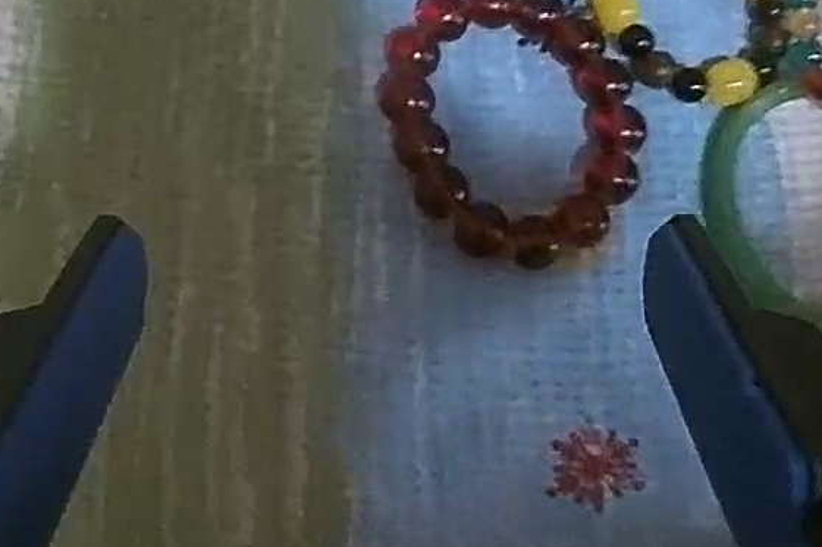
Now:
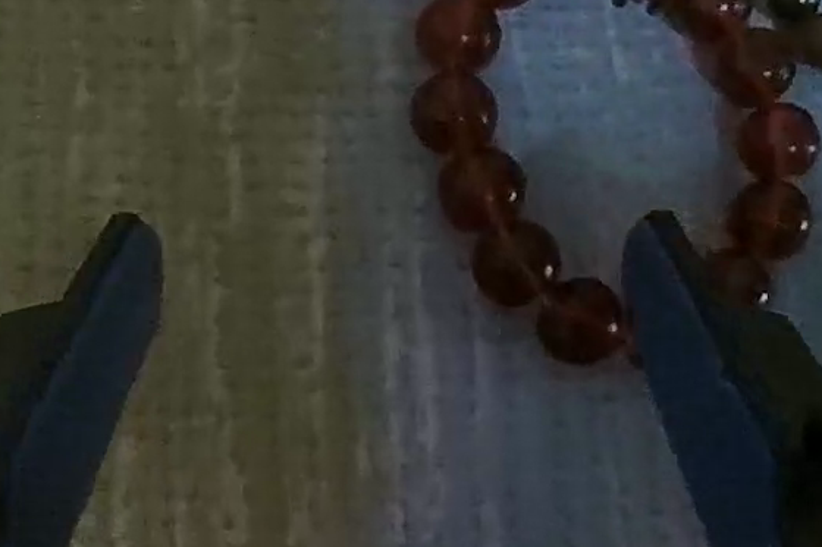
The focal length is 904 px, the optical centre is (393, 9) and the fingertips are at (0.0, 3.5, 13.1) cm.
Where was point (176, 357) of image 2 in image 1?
[223, 236]
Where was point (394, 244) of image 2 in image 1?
[366, 180]
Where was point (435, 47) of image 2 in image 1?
[397, 62]
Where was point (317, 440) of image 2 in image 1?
[309, 293]
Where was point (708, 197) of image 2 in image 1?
[576, 164]
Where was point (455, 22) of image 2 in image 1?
[411, 47]
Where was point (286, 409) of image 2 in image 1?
[290, 274]
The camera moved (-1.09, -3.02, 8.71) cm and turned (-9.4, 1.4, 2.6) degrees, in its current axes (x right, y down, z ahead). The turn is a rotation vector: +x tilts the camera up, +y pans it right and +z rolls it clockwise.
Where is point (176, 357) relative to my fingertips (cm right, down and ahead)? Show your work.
Same point in image 1: (223, 236)
Lens distortion: large, but it has little effect on this depth
Corrected for the turn = (223, 236) rotated by (9.4, -1.4, -2.6) degrees = (212, 92)
Shift in y = 92 - 357 = -265 px
Pixels from centre = 92 - 9 = 83 px
Depth = (focal length × move down - pixels from centre × move ahead) / shift = (904 × (-3.02) - 83 × 8.71) / (-265) = (-2730.08 - 722.93) / (-265) = -3453.01 / (-265) = 13.0 cm
Right of the camera ≈ -3.4 cm
Down from the camera ≈ 5.4 cm
From the fingertips = (right, down, depth) - fingertips = (-3.4, 5.4, 13.0) - (0.0, 3.5, 13.1) = (-3.4, 1.9, -0.1) cm
Between the fingers? no
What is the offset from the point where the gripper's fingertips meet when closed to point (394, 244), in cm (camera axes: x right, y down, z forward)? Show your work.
Same point in image 1: (366, 180)
Lens distortion: small
Corrected for the turn = (366, 180) rotated by (9.4, -1.4, -2.6) degrees = (349, 31)
Shift in y = 31 - 244 = -213 px
Pixels from centre = 31 - 9 = 22 px
Depth = (focal length × move down - pixels from centre × move ahead) / shift = (904 × (-3.02) - 22 × 8.71) / (-213) = (-2730.08 - 191.62) / (-213) = -2921.7 / (-213) = 13.7 cm
Right of the camera = (x - centre x) × depth / focal length = (394 - 393) × 13.7 / 904 = 0.0 cm
Down from the camera = (y - centre y) × depth / focal length = (244 - 9) × 13.7 / 904 = 3.6 cm
From the fingertips = (right, down, depth) - fingertips = (0.0, 3.6, 13.7) - (0.0, 3.5, 13.1) = (0.0, 0.1, 0.6) cm
Between the fingers? maybe
